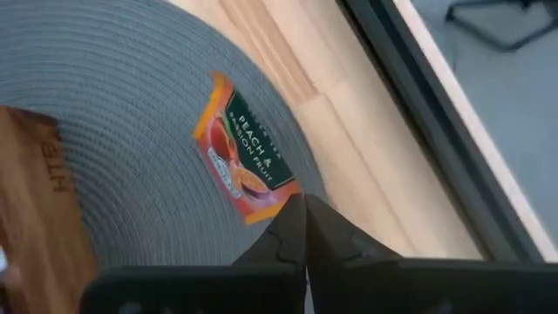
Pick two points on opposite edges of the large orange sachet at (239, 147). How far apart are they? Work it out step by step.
Real size ≈ 4.0 cm
Opposite edges: (210, 166), (266, 131)
Size in the image = sqrt((266 - 210)^2 + (166 - 131)^2) = 66 px
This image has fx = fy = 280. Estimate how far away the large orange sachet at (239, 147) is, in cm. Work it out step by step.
Depth = focal length * real size / size in the image = 280 * 4.0 / 66 = 17.0 cm
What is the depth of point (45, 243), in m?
0.14
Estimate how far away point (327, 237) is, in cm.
7.2
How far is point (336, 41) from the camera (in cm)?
17.5
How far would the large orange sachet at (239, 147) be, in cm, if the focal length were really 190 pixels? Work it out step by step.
Depth = focal length * real size / size in the image = 190 * 4.0 / 66 = 11.5 cm
